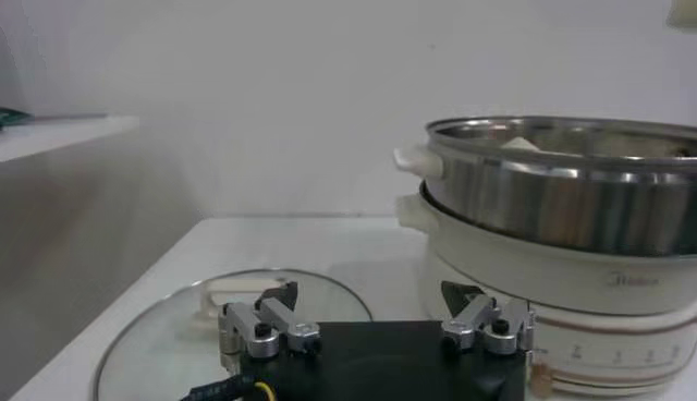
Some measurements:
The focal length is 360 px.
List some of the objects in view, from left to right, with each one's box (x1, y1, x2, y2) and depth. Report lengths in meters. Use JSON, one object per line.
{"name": "glass lid", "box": [93, 269, 372, 401], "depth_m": 0.382}
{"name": "stainless steel steamer pot", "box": [394, 117, 697, 257], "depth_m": 0.251}
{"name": "white electric cooker", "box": [395, 118, 697, 396], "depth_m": 0.260}

